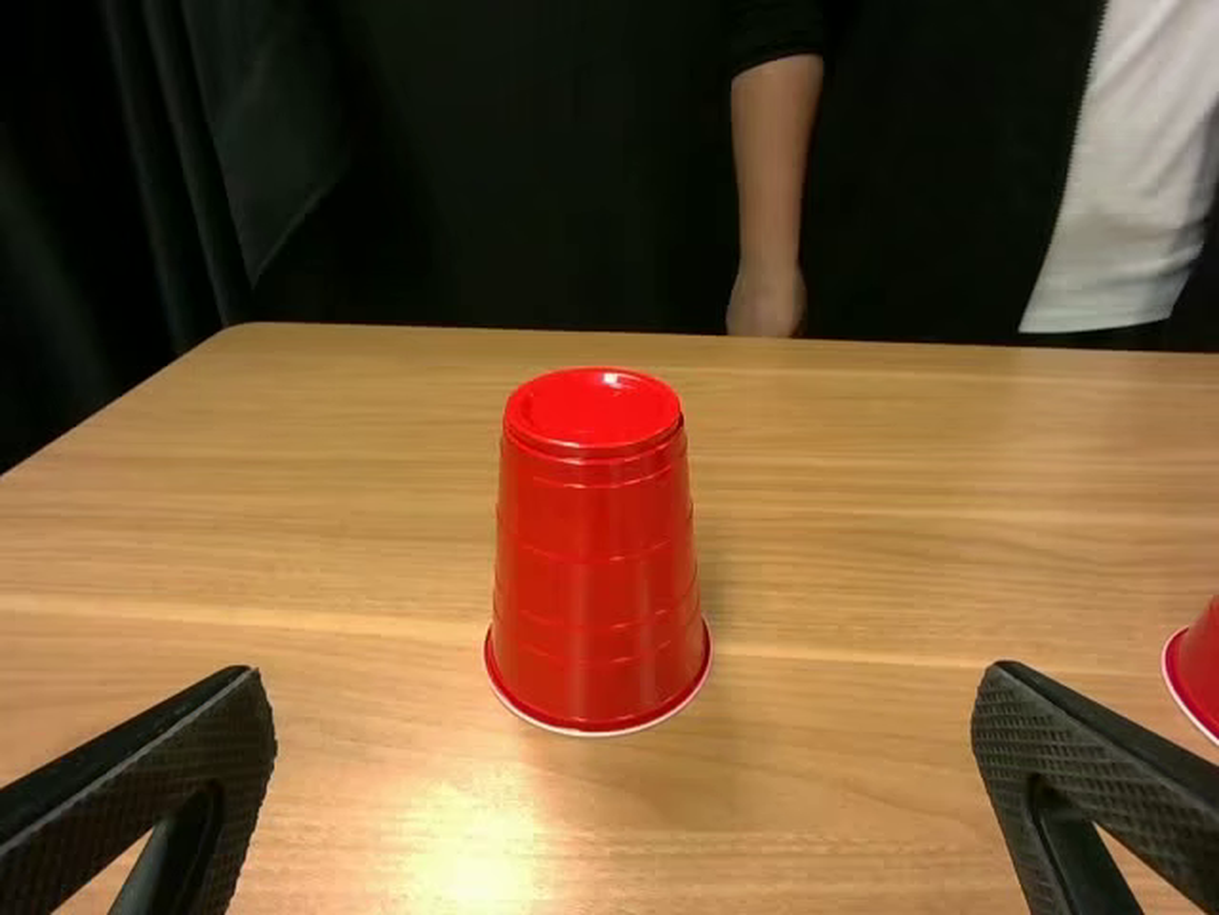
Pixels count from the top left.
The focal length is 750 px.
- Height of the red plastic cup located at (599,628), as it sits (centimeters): 11.4
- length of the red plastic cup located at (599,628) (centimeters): 13.5
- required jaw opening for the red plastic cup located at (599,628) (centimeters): 6.9
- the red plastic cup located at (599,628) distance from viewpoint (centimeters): 25.7
